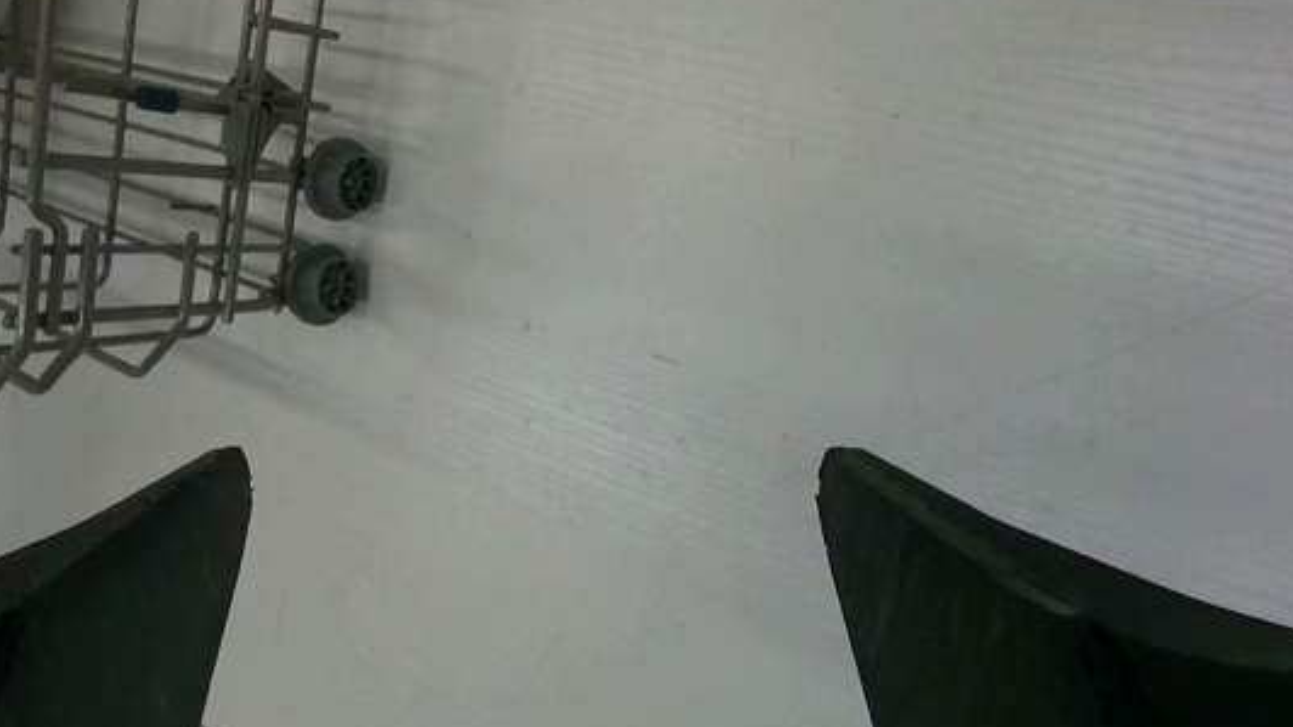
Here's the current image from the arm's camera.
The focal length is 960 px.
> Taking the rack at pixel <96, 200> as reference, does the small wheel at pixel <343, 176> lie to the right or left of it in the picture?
right
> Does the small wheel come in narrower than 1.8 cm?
no
